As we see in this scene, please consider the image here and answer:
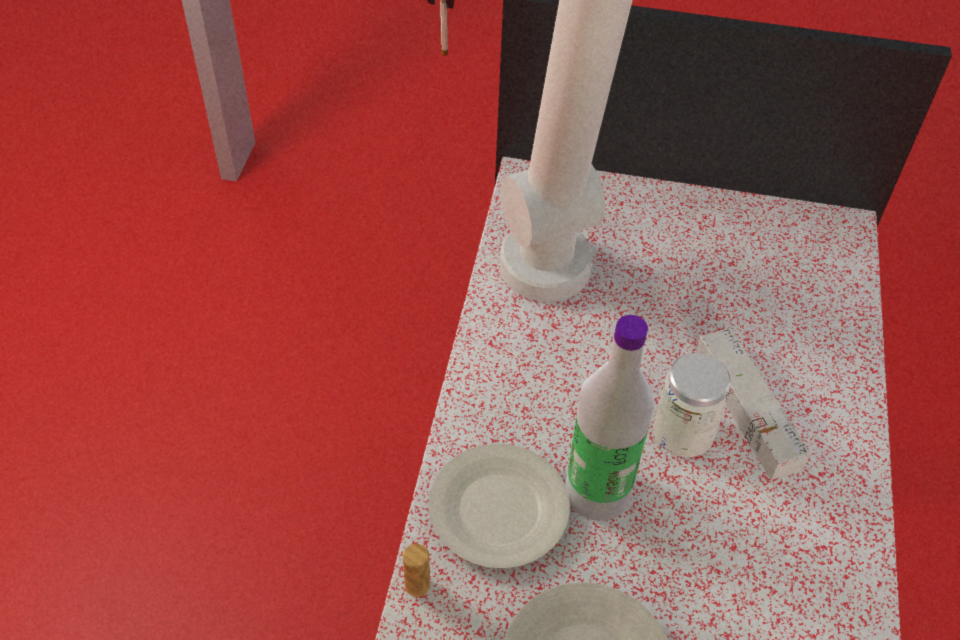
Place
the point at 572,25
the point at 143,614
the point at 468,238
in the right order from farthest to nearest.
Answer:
the point at 468,238 > the point at 143,614 > the point at 572,25

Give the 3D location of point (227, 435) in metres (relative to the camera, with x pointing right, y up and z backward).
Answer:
(-0.511, -0.234, -2.191)

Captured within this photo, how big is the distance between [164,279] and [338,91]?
75.3 cm

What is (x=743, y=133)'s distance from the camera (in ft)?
4.873

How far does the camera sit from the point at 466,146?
2.757 metres

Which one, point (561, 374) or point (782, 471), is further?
point (561, 374)

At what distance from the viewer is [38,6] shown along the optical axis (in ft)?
10.141

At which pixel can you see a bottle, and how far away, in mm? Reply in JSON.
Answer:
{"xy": [611, 427], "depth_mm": 1078}

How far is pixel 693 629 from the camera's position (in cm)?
114.3

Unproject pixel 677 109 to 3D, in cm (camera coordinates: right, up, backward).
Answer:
(26.9, 28.7, -147.6)

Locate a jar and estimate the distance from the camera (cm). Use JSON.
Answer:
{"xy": [691, 404], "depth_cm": 119.6}

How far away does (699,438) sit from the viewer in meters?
1.241

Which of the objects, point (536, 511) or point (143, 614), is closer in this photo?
point (536, 511)

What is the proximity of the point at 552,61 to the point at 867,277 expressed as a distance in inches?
23.27

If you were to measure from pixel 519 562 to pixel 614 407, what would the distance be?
0.731 ft

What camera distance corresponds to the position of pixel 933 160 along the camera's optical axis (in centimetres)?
276.3

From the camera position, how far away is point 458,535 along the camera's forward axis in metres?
1.194

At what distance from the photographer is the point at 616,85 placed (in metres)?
1.464

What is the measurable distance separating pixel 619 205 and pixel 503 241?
0.656ft
